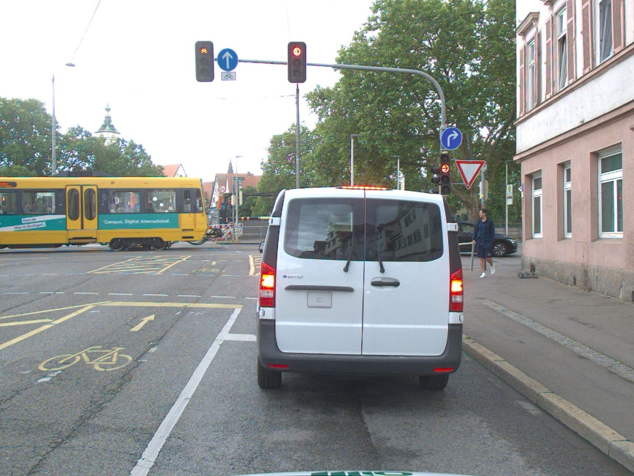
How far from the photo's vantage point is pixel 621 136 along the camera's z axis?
12.4m

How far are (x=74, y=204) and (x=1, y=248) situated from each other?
3.81 meters

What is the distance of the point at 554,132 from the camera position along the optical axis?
16213 mm

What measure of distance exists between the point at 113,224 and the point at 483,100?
25720 millimetres

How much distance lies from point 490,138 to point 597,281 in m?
37.0

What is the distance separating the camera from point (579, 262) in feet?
48.6

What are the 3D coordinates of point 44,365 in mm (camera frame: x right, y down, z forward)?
(-2949, 1320, 6997)

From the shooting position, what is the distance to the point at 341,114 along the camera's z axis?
43911mm

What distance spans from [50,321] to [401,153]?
35081mm

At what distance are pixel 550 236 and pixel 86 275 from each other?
12.6 meters

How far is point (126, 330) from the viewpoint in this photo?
9384 mm

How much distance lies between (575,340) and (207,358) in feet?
16.3

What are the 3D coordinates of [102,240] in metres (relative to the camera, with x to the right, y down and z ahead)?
(-10.41, 0.14, 31.27)

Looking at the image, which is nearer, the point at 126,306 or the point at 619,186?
the point at 126,306

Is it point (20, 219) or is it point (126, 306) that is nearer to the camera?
point (126, 306)

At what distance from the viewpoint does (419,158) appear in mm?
48665

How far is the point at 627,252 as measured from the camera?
12277mm

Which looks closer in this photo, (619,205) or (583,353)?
(583,353)

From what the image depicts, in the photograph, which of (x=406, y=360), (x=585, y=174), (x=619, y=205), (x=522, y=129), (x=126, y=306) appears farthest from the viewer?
(x=522, y=129)

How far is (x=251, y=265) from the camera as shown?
21.6 m

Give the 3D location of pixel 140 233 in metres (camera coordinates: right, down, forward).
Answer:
(-8.59, -0.21, 31.23)

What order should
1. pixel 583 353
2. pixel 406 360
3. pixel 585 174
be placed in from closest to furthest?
1. pixel 406 360
2. pixel 583 353
3. pixel 585 174

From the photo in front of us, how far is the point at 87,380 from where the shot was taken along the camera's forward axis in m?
6.45
